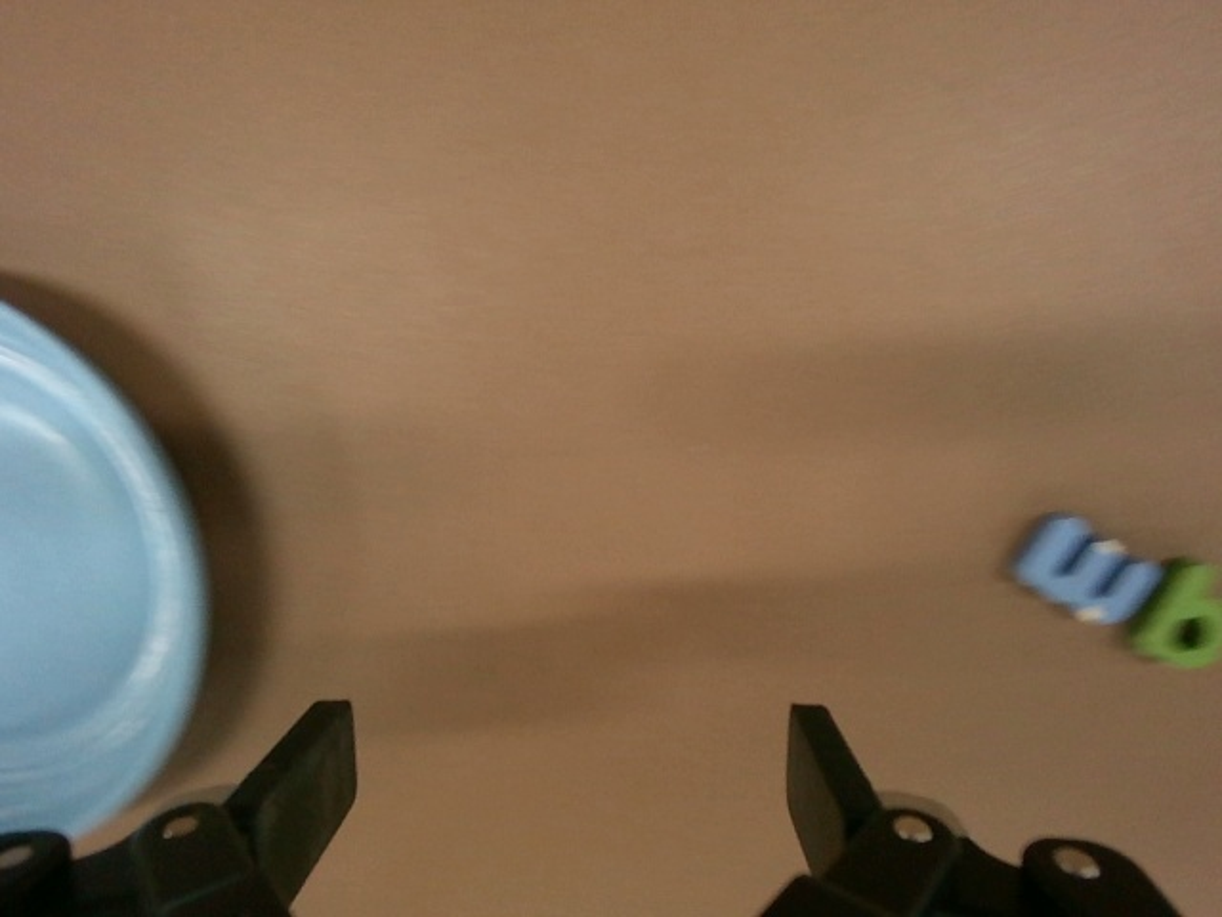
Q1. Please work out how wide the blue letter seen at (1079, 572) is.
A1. ~2.3 cm

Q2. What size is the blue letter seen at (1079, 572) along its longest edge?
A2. ~4.0 cm

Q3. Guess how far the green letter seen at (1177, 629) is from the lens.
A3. ~23.8 cm

